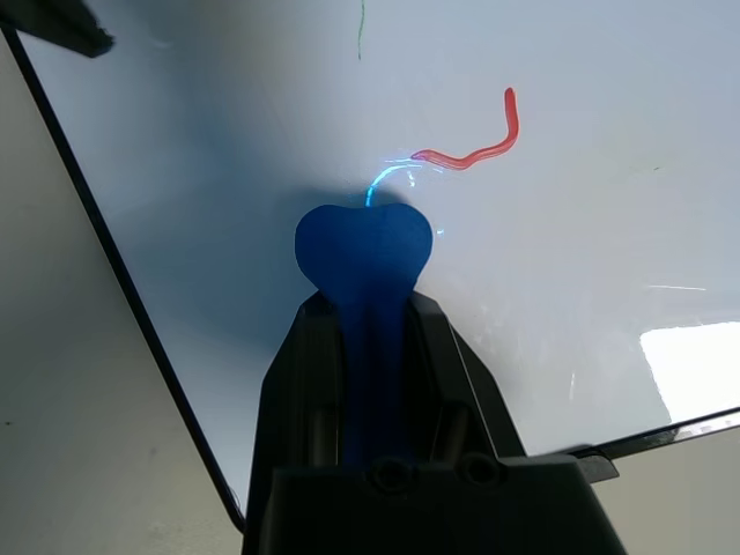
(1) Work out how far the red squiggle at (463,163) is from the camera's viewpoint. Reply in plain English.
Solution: Approximately 13.9 cm.
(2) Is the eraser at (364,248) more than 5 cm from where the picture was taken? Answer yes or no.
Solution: Yes
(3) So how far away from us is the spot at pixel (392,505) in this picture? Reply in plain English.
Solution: 6.2 cm, roughly.
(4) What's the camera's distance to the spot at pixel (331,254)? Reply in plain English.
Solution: The depth is 12.7 cm.
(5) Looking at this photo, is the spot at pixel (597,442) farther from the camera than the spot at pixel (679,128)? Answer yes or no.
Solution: Yes
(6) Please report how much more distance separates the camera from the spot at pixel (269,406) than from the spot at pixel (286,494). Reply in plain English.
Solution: 2.4 cm.
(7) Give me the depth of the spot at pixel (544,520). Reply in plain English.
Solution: The depth is 6.0 cm.
